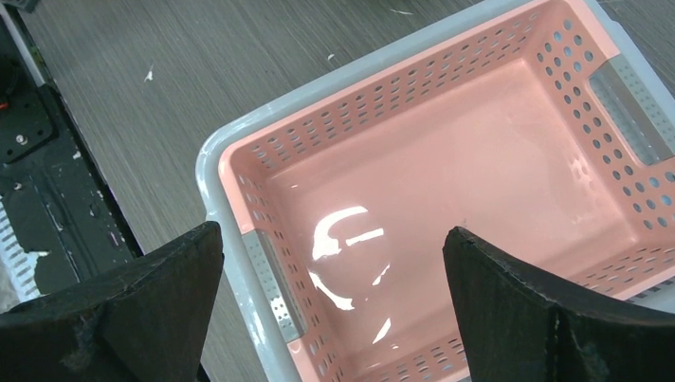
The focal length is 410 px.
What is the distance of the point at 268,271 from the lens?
285mm

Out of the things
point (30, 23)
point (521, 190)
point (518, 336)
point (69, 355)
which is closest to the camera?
point (69, 355)

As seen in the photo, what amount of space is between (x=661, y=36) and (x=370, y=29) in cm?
29.8

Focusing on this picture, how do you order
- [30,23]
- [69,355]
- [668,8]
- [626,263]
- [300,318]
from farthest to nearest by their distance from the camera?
1. [30,23]
2. [668,8]
3. [626,263]
4. [300,318]
5. [69,355]

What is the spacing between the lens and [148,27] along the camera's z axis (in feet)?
1.564

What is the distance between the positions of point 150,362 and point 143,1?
508mm

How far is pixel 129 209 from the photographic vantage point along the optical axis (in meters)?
0.438

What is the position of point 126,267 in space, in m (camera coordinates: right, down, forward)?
(-0.052, 0.019, 0.102)

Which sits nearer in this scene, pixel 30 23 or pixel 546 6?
pixel 546 6

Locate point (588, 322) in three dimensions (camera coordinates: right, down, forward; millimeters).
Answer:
(40, 21, 65)

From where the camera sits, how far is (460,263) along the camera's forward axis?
13.0 cm

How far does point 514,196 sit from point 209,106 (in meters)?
0.327

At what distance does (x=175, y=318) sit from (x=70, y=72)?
1.600ft

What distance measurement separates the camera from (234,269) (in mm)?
298

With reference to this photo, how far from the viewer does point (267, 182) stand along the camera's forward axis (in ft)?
1.245

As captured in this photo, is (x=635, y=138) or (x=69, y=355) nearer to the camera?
(x=69, y=355)

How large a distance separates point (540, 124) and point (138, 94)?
424 millimetres

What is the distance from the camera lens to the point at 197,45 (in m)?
0.466

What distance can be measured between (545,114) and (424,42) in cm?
13.7

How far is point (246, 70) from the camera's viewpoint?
17.84 inches

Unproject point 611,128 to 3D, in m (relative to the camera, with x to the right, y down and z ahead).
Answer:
(0.210, -0.048, 0.309)

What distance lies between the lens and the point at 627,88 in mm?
280
